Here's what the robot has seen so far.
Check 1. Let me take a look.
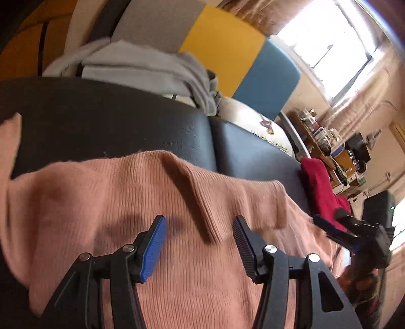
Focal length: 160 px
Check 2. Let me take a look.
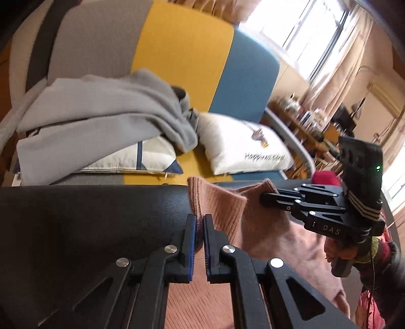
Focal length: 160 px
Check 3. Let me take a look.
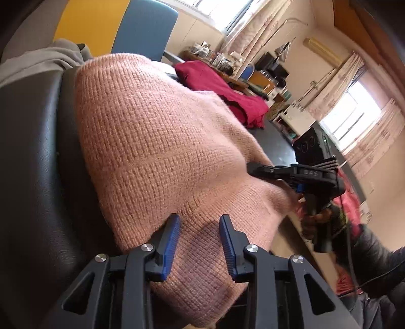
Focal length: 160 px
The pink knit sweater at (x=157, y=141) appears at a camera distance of 9.5 cm.
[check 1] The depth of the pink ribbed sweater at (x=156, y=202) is 16.0 cm.
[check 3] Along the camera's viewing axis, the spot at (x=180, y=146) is 10.5 cm out.
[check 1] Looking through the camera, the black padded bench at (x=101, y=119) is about 20.5 cm away.
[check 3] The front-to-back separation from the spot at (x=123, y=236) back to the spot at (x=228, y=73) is 97.4 cm.
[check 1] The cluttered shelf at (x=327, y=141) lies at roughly 93.8 cm from the camera.
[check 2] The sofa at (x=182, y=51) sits 46.4 cm from the camera.
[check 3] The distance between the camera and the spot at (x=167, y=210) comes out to 10.6 cm.
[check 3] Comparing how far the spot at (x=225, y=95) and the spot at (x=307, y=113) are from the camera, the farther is the spot at (x=307, y=113).
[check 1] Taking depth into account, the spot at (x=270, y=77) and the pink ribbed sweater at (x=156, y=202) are 95.6 cm apart.
